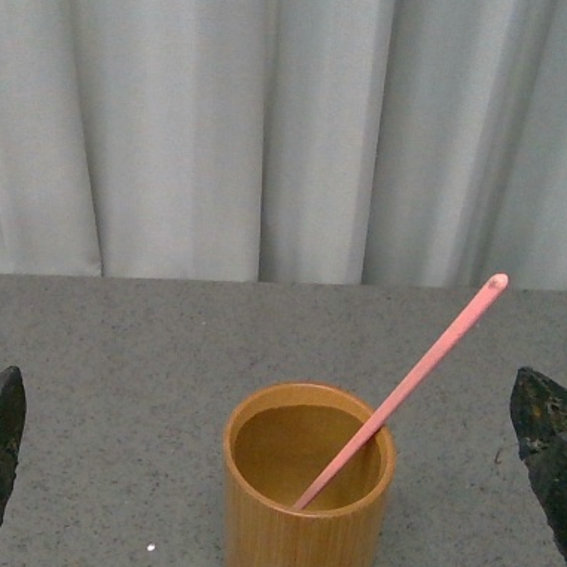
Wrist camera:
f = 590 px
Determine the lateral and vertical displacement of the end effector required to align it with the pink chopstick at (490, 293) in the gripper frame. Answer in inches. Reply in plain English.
The in-plane displacement from the gripper axis to the pink chopstick at (490, 293) amounts to 4.4 in right and 2.8 in down.
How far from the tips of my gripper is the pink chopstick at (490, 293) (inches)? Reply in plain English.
The pink chopstick at (490, 293) sits 7.3 in from the gripper's fingertips.
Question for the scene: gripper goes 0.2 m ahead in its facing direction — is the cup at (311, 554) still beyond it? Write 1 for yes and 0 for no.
0
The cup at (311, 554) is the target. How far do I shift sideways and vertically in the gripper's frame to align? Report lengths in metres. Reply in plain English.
Aligning the claw with the cup at (311, 554) in the tool frame takes 0.040 m right and 0.187 m down.
